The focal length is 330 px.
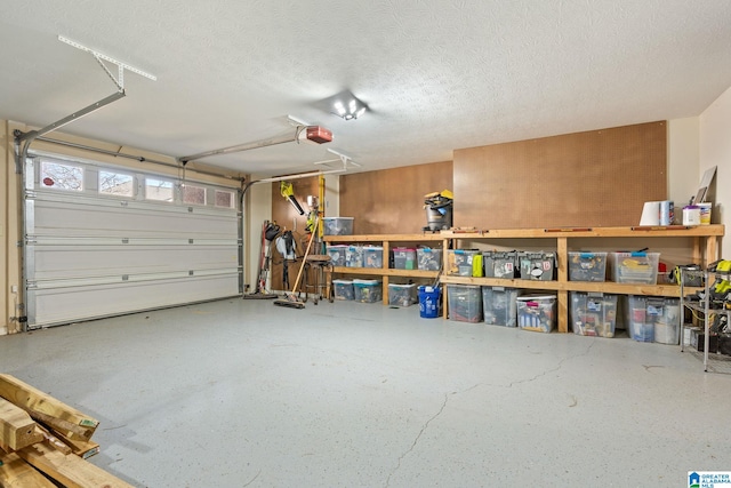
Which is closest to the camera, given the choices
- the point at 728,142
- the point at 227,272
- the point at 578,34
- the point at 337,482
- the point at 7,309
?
the point at 337,482

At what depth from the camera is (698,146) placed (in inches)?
144

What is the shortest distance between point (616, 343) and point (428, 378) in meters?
2.31

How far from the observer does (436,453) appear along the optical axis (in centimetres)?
163

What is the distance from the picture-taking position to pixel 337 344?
11.2 feet

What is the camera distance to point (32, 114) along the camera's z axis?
372cm

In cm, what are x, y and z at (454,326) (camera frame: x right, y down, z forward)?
(112, 104, 422)

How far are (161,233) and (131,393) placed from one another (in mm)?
3725

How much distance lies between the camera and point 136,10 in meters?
2.02

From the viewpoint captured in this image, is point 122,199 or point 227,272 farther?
point 227,272

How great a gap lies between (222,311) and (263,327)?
1.44 meters

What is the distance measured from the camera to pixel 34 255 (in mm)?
4090

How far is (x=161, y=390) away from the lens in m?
2.36

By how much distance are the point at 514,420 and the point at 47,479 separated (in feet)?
7.32

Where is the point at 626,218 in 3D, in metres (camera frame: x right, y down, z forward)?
(3.10, -0.30, 3.95)

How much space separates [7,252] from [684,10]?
661 cm

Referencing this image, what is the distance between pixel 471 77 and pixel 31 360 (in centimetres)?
460

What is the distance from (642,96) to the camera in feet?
10.4

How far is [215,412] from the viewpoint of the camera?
2.05 meters

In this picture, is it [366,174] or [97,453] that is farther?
[366,174]

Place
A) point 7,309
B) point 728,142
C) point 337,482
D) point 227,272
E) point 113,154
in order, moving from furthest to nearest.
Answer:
point 227,272 > point 113,154 > point 7,309 > point 728,142 > point 337,482

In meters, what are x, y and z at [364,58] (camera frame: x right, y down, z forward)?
(0.00, -1.40, 2.53)

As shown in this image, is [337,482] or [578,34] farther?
[578,34]
